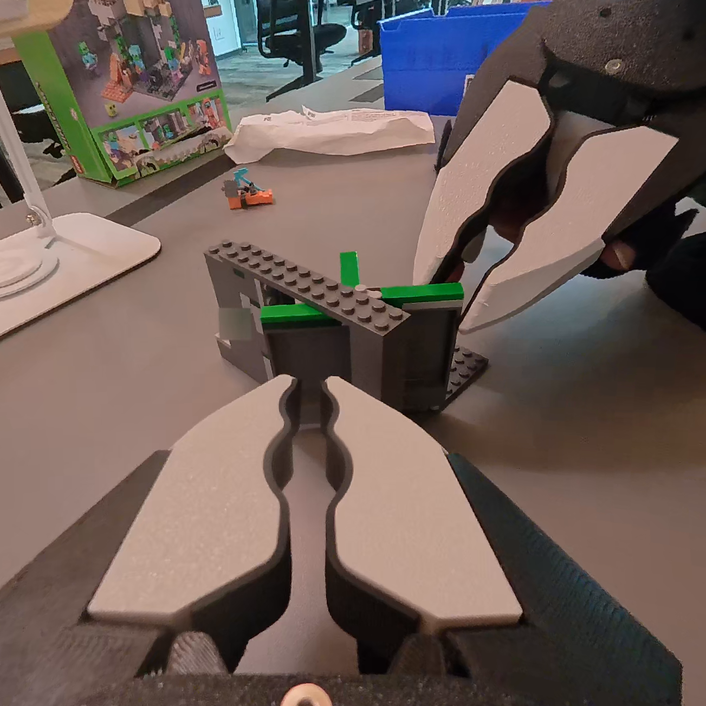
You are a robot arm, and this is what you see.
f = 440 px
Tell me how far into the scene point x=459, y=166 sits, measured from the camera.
about 7.7 inches
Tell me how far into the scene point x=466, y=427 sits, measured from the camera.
about 8.8 inches
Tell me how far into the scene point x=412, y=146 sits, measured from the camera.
about 22.5 inches
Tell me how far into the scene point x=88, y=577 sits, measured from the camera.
about 2.3 inches
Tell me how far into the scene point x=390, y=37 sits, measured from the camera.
about 25.5 inches
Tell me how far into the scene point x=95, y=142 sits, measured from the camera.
about 19.4 inches
